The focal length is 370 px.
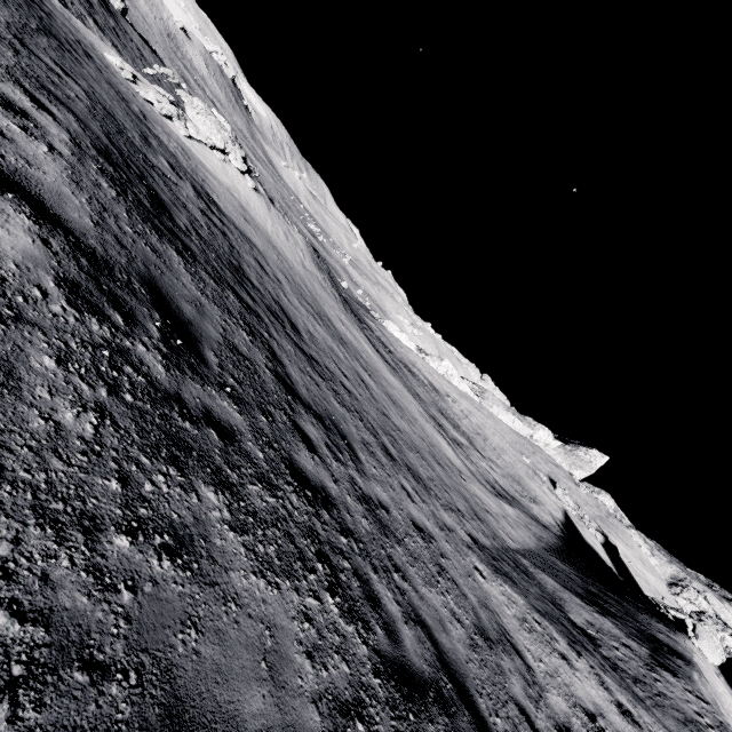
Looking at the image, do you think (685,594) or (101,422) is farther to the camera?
(685,594)

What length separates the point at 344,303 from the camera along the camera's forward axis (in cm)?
2219

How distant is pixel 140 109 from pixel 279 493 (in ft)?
47.2

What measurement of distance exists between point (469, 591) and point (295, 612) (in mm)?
6205

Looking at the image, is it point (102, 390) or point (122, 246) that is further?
point (122, 246)

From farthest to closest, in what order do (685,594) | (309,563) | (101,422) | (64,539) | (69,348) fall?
1. (685,594)
2. (309,563)
3. (69,348)
4. (101,422)
5. (64,539)

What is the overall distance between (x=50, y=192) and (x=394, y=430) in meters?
10.1

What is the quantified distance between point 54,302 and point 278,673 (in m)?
3.00

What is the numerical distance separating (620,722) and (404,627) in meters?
8.80

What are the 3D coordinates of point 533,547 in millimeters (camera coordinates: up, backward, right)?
(-8173, -16500, 7554)

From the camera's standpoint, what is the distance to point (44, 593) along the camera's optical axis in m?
1.56

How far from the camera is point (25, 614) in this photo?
146 centimetres

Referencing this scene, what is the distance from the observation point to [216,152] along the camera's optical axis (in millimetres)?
16562

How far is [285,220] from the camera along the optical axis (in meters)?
20.6

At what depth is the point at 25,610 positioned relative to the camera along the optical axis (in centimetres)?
147

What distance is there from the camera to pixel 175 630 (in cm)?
195

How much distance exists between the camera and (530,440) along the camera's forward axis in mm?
44875

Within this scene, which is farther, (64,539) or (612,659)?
(612,659)

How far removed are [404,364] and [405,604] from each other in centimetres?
2313

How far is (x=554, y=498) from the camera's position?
31.9 metres

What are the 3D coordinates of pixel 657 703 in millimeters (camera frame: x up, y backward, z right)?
(-10014, -10844, 8624)

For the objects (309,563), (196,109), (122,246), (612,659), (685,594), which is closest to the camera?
(309,563)

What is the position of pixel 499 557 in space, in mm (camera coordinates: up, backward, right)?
(-6020, -11500, 4187)
